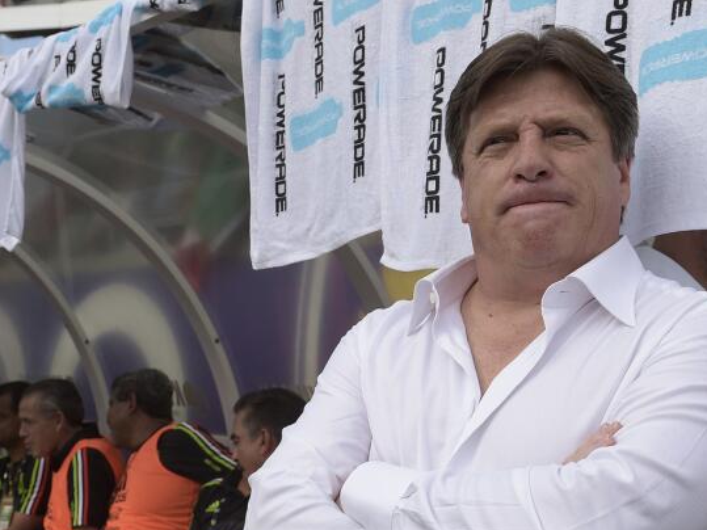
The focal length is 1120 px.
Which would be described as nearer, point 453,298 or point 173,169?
point 453,298

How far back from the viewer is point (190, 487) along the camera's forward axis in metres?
4.61

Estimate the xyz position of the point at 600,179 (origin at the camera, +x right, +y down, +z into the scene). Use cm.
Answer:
(39, -13, 179)

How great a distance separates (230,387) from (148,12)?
2.41m

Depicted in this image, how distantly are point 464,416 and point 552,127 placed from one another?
47cm

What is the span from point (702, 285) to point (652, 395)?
88 cm

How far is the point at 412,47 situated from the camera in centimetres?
272

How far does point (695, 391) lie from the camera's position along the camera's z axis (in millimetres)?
1546

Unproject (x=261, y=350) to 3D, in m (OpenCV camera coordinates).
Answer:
(-0.44, 0.42, 5.36)

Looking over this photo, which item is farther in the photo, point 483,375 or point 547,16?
point 547,16

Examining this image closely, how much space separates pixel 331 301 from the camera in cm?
505

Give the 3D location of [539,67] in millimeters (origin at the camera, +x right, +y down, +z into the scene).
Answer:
(297, -313, 1829)

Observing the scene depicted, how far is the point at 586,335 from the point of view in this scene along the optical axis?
1718 mm

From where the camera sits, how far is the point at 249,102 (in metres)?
3.18

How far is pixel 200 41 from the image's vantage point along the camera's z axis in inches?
153

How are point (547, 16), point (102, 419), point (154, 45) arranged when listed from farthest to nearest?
point (102, 419)
point (154, 45)
point (547, 16)

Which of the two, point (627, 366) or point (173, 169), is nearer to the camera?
point (627, 366)

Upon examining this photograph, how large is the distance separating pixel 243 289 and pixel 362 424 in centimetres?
351

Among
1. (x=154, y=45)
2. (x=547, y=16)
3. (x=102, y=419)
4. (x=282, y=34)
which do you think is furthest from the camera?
(x=102, y=419)

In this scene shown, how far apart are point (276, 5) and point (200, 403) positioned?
10.1 ft

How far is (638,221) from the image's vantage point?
2099mm

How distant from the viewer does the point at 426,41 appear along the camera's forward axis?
2680 millimetres

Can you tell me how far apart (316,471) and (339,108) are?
135cm
